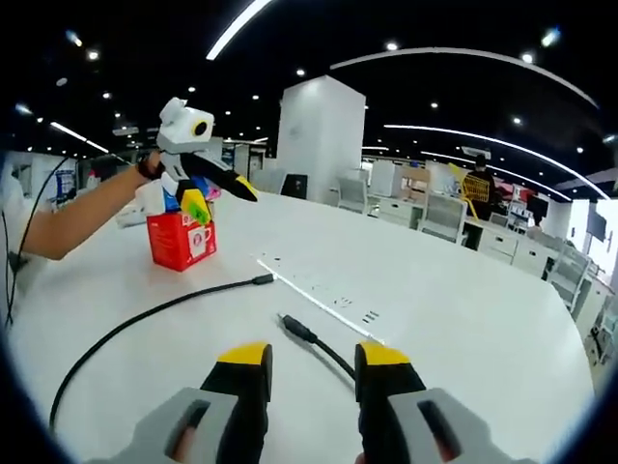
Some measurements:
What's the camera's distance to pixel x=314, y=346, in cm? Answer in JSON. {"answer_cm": 18.7}
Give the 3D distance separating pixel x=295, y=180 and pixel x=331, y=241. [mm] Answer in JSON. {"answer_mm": 2598}
